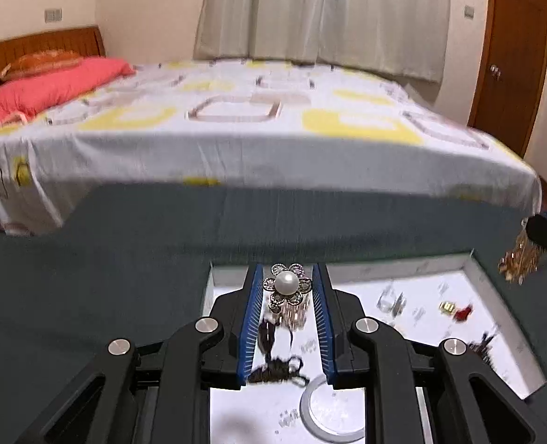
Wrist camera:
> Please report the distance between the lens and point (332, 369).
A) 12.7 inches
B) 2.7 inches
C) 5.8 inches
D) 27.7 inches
B
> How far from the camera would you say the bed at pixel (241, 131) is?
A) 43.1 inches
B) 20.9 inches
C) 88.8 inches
B
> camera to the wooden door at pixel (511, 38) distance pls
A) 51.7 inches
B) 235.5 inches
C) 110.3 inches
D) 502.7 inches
A
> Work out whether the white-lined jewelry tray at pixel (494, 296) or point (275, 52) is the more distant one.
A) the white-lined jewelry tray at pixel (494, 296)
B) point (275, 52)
B
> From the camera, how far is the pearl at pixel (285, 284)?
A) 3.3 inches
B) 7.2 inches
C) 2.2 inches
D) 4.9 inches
D
